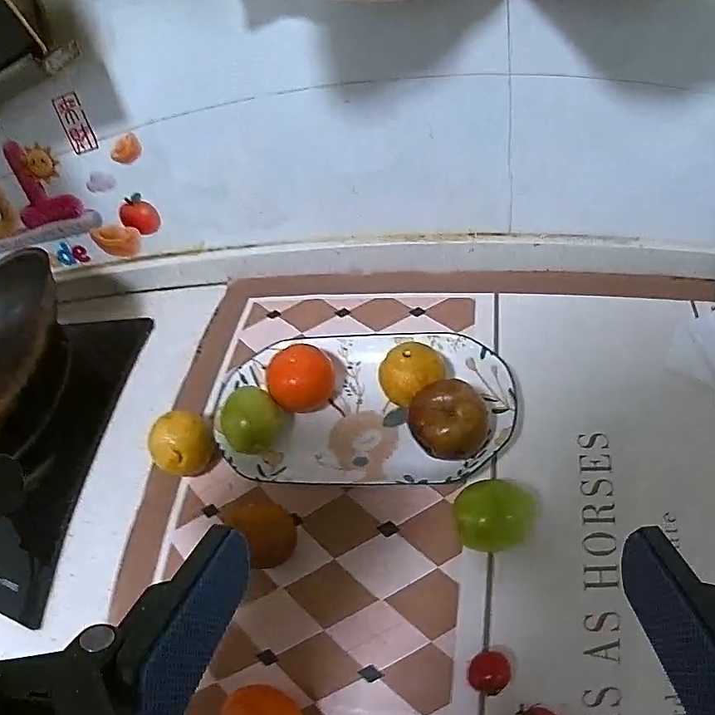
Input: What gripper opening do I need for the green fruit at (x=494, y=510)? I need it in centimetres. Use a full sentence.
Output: The width of the green fruit at (x=494, y=510) is 6.0 centimetres.
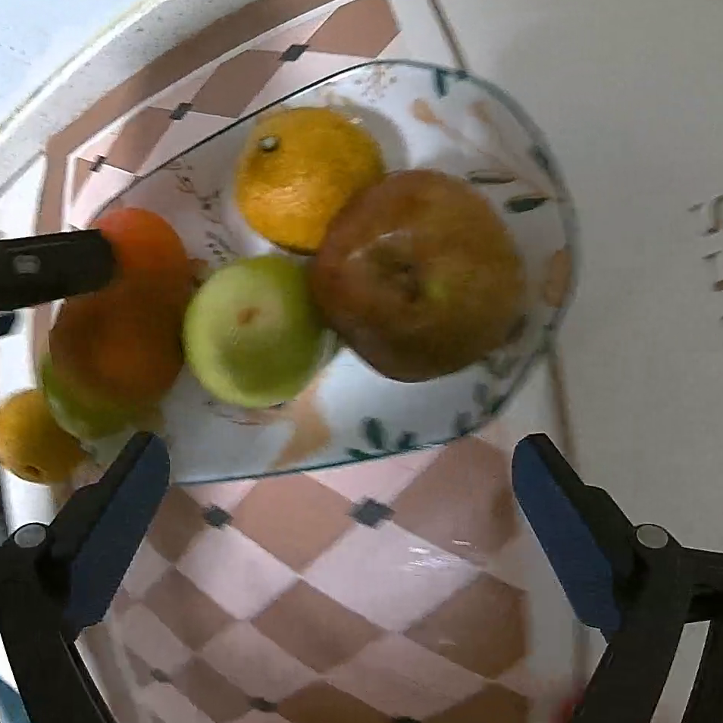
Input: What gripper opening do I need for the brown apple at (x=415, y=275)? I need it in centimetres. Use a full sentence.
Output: The width of the brown apple at (x=415, y=275) is 5.8 centimetres.
